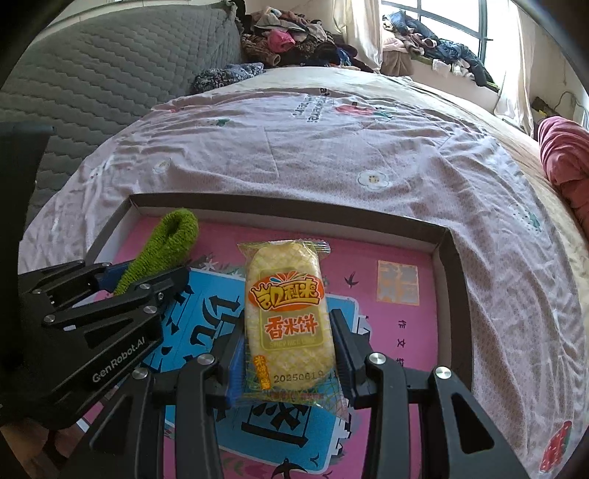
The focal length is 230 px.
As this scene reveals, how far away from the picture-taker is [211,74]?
698mm

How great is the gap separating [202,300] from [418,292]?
0.15 metres

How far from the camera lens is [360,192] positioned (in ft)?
0.65

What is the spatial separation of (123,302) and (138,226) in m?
0.15

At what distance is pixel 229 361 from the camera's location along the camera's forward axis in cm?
7.4

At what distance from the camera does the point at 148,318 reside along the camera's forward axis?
0.09 m

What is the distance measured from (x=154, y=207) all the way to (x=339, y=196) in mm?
184

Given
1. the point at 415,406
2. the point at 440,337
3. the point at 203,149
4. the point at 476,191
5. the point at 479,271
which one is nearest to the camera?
the point at 415,406

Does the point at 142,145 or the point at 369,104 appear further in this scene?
the point at 369,104

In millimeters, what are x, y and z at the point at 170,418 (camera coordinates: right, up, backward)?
(-74, -98, -97)

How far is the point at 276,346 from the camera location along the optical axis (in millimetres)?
92

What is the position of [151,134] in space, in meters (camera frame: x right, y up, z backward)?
(-0.302, 0.264, -0.361)

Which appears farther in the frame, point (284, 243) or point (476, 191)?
point (476, 191)

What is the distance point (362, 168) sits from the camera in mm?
219

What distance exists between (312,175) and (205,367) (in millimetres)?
197

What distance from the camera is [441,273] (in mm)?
139

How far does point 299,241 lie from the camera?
0.13 m
